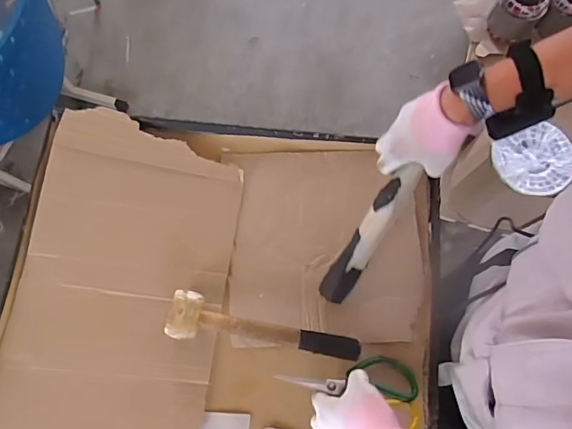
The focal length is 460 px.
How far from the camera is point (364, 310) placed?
0.660 meters

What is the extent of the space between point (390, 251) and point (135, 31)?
1602mm

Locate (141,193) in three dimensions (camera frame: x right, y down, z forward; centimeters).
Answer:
(-21.3, -3.1, 67.6)

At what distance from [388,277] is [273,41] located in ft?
4.133

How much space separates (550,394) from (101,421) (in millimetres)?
543

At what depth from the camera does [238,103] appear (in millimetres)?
1662

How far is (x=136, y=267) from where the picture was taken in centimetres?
66.7

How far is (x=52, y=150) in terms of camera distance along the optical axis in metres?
0.672

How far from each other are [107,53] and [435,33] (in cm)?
127.4

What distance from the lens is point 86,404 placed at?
61.7cm

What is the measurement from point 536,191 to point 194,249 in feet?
3.010

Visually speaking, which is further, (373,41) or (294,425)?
(373,41)

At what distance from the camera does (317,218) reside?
68.3cm

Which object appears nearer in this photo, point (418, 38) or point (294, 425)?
point (294, 425)

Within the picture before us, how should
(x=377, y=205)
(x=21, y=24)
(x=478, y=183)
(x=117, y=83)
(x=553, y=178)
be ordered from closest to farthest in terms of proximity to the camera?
(x=377, y=205), (x=21, y=24), (x=553, y=178), (x=478, y=183), (x=117, y=83)

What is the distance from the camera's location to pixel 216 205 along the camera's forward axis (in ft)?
2.227

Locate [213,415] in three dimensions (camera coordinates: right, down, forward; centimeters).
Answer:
(-9.7, 27.1, 62.4)

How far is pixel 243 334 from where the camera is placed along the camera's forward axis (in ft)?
2.021

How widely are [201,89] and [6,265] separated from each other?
870mm

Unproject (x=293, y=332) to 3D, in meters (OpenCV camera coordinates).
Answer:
(0.010, 0.157, 0.614)

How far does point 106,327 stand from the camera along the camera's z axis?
646 mm

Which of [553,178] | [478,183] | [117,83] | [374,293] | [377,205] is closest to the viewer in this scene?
[377,205]

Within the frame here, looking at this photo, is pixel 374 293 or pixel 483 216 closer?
pixel 374 293
